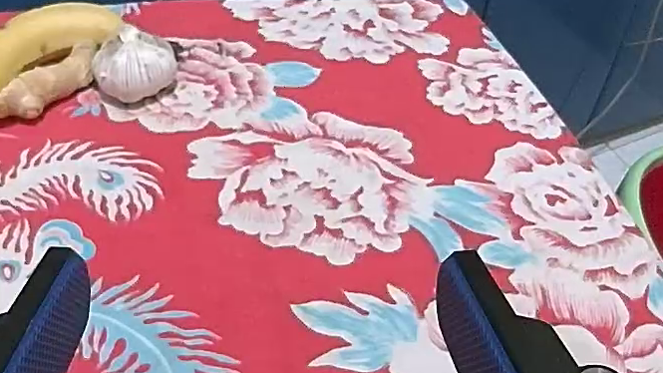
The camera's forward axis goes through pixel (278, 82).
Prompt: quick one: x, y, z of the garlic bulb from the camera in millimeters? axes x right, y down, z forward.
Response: (-84, -20, 379)

